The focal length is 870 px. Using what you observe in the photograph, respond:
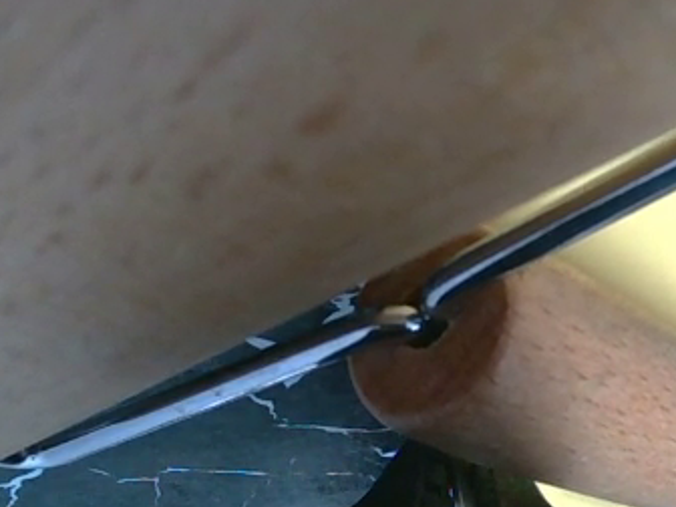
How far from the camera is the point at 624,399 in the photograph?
9.1 cm

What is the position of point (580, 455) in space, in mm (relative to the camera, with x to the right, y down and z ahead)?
(28, 23, 95)

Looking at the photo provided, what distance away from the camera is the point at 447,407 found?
0.280 ft

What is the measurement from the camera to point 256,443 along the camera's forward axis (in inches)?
5.63

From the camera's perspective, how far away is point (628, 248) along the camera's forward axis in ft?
0.376

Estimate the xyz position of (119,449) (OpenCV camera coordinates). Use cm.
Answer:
(-3.3, 3.1, 13.8)

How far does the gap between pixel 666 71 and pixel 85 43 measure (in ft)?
0.109

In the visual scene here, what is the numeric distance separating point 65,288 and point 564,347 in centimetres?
4.7

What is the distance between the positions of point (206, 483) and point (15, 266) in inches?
3.66

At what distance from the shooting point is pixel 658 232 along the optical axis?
11.3 centimetres

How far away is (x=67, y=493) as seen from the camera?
14.7cm

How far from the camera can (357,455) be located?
0.496ft

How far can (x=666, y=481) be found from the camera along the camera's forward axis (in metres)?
0.104

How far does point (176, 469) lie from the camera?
14.6 centimetres

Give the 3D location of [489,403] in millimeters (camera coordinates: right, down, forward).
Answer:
(15, 15, 86)

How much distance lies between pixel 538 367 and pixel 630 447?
0.069ft

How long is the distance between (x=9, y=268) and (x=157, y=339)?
1.3cm

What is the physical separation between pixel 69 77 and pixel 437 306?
4.2 cm
